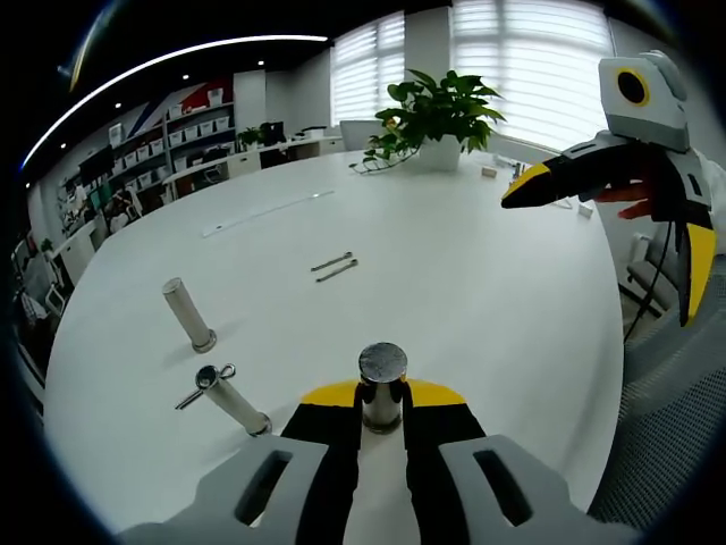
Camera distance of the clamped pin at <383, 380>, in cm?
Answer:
8.8 centimeters
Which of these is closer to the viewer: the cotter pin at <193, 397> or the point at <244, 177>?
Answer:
the cotter pin at <193, 397>
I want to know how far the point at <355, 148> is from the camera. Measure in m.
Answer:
1.462 meters
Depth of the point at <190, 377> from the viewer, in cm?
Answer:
13.6 centimeters
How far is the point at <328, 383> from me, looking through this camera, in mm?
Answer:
149 millimeters
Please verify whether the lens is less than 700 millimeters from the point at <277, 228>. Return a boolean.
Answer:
true
